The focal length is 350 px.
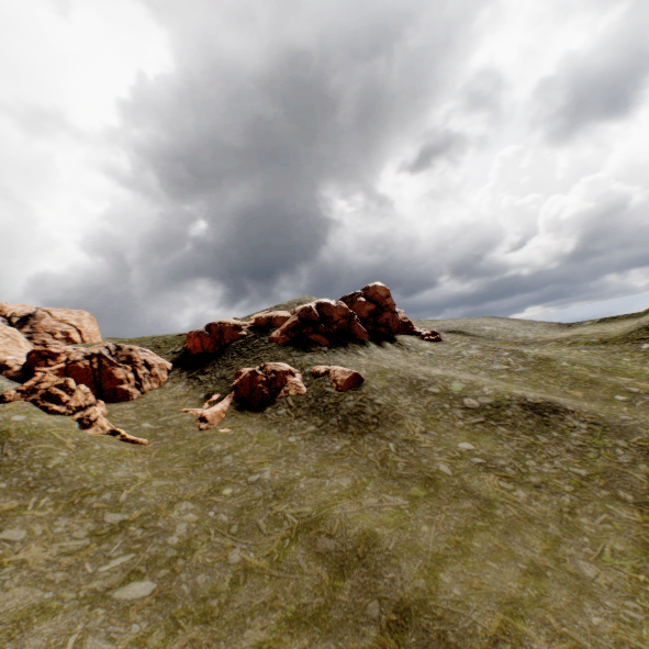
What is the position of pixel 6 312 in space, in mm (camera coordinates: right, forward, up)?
(-51636, 57316, 1815)

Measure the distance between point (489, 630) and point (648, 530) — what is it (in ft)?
40.0

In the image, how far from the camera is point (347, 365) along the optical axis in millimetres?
35091

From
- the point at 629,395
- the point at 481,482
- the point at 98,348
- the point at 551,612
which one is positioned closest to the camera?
the point at 551,612

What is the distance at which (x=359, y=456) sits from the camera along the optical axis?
2382cm

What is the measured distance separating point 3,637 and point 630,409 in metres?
41.2

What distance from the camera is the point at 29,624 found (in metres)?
12.5

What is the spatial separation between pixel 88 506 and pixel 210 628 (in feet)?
32.6

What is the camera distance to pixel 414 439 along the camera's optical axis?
25143 mm

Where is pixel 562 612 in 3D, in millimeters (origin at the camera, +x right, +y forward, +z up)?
(8994, 12968, -10884)

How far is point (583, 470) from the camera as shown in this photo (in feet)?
73.1

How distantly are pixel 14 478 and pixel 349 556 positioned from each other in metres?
18.5

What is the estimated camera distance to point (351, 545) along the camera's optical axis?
16.5 m

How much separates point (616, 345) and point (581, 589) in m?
46.1

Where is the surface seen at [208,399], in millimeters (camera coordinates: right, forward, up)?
(-11148, 33588, -7241)

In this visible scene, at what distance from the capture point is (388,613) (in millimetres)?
13406

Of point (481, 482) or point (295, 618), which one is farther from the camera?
point (481, 482)

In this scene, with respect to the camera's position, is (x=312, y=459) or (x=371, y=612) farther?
(x=312, y=459)

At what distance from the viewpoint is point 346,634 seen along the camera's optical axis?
1288 cm

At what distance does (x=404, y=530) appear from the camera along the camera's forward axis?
56.6 feet

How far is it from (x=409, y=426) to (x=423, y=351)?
1943cm

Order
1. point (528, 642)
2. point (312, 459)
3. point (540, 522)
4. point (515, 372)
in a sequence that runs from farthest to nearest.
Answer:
point (515, 372), point (312, 459), point (540, 522), point (528, 642)

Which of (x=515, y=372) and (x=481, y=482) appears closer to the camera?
(x=481, y=482)
